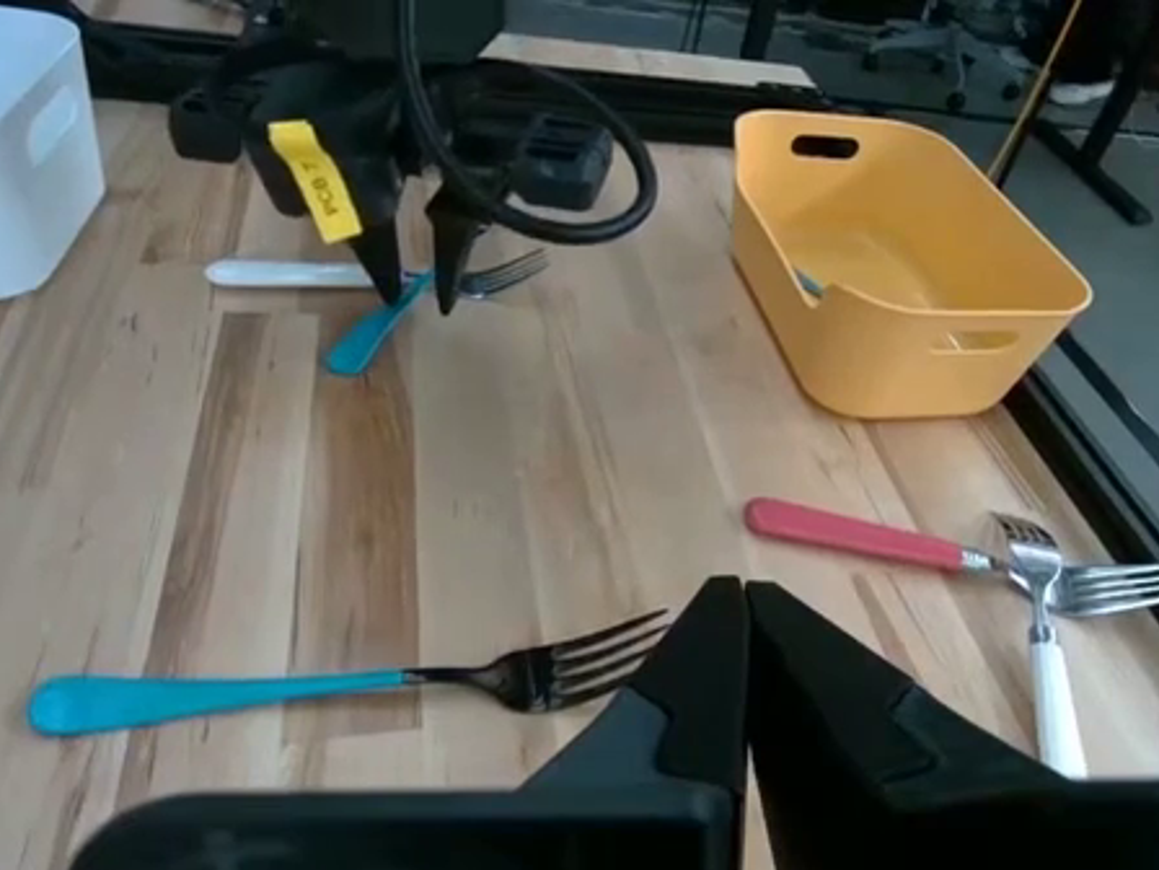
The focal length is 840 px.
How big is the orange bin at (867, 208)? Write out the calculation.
Real size ~ 21.9 cm
Opposite edges: (734, 124), (1003, 393)
Size in the image = sqrt((1003 - 734)**2 + (393 - 124)**2) = 380 px
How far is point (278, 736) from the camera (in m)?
0.269
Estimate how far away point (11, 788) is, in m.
0.243
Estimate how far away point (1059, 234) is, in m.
2.737
